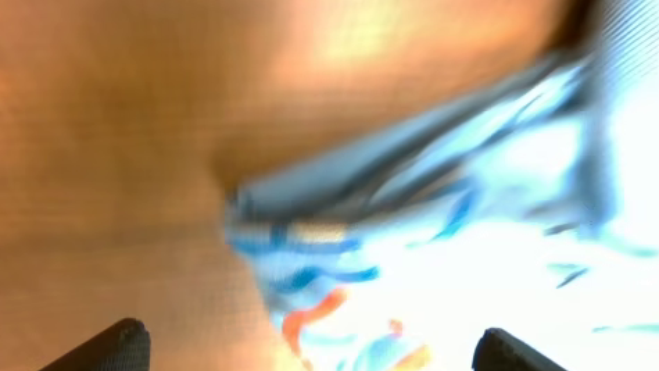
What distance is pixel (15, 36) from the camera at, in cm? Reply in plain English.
Pixel (15, 36) appears at a camera distance of 15.7 cm.
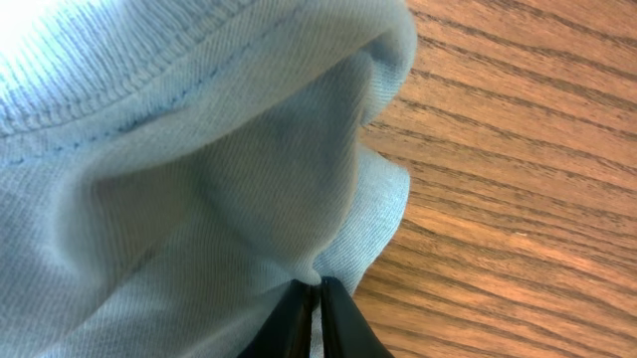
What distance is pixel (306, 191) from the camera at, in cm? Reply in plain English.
Pixel (306, 191) appears at a camera distance of 8.7 cm.
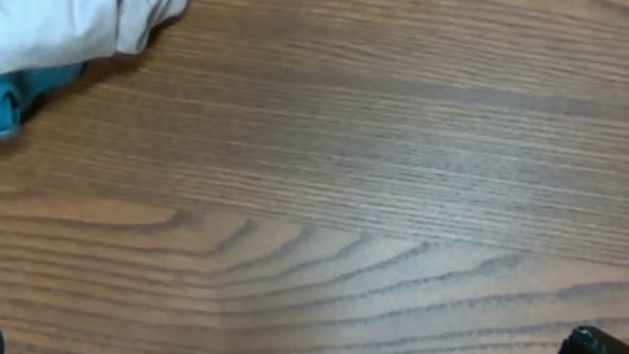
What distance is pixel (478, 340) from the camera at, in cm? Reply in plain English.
Pixel (478, 340) appears at a camera distance of 30.5 cm.
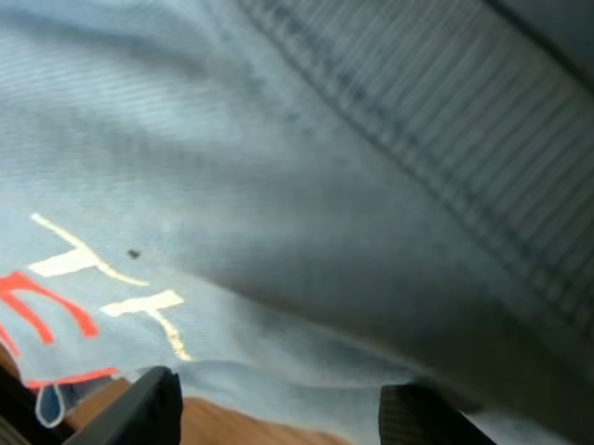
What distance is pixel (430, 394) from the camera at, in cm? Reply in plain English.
Pixel (430, 394) appears at a camera distance of 8.0 cm.
